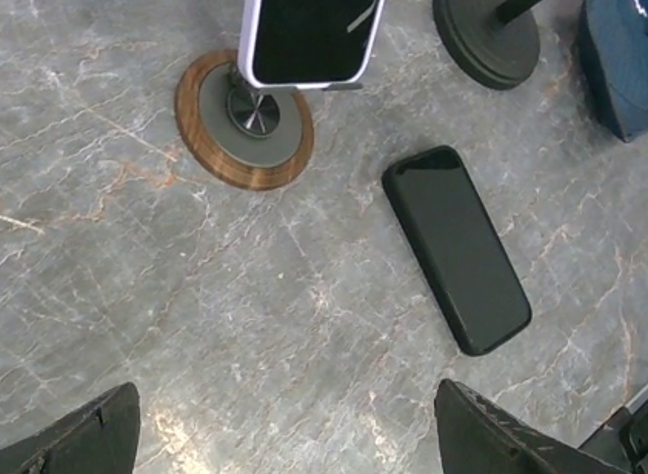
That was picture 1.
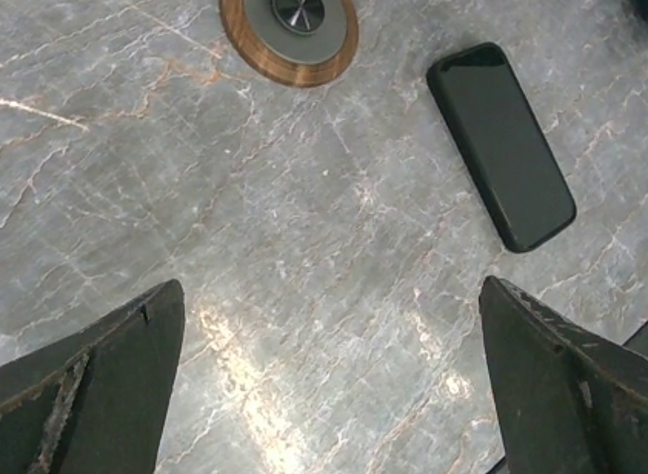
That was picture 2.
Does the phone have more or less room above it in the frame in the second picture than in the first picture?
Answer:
less
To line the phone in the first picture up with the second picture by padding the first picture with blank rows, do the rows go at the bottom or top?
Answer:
bottom
